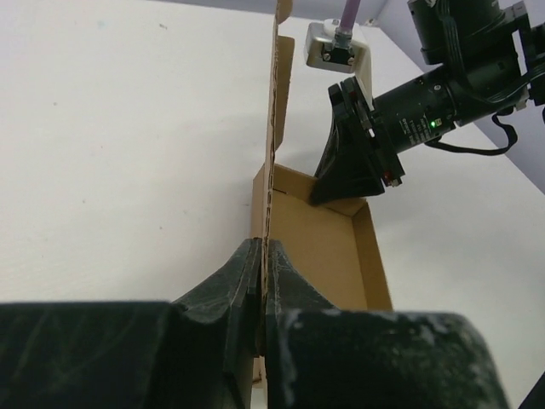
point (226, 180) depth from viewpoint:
0.36 metres
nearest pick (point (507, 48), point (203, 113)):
Point (507, 48)
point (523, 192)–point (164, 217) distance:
0.63 metres
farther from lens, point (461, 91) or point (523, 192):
Point (523, 192)
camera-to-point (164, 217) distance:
0.31 metres
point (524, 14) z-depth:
0.25 metres
